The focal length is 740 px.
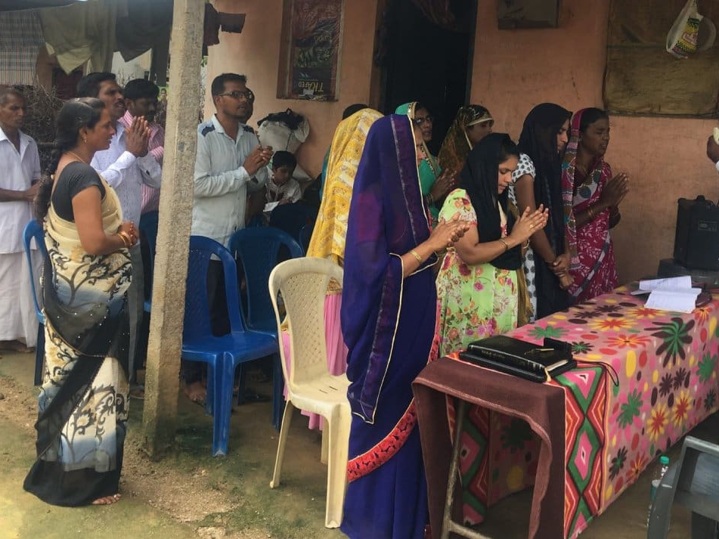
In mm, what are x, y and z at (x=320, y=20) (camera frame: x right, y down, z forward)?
(-348, -2214, 6582)

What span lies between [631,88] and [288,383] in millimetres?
3200

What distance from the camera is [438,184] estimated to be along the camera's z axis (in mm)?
4580

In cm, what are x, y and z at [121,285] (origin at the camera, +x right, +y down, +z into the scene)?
(-104, 7, 326)

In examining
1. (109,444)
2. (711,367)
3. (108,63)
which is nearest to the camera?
(109,444)

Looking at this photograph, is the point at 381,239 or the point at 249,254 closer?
the point at 381,239

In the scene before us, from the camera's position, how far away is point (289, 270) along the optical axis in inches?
132

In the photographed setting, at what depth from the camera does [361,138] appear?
143 inches

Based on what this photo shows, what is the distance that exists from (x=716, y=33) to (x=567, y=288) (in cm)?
198

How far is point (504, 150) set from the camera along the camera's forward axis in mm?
3308

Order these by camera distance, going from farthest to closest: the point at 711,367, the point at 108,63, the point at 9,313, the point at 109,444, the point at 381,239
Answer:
1. the point at 108,63
2. the point at 9,313
3. the point at 711,367
4. the point at 109,444
5. the point at 381,239

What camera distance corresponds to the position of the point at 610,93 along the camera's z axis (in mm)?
4993

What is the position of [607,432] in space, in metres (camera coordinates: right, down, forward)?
(0.93, 0.61, 2.75)

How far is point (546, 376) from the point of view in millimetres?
2445

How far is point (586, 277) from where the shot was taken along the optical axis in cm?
427

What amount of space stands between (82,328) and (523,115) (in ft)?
11.6

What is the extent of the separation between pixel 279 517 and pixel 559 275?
1934mm

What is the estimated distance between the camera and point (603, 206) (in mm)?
4256

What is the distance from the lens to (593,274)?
428 cm

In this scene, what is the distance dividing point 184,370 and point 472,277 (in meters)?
2.09

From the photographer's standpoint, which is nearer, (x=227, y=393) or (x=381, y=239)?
(x=381, y=239)

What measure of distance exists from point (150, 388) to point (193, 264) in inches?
32.4
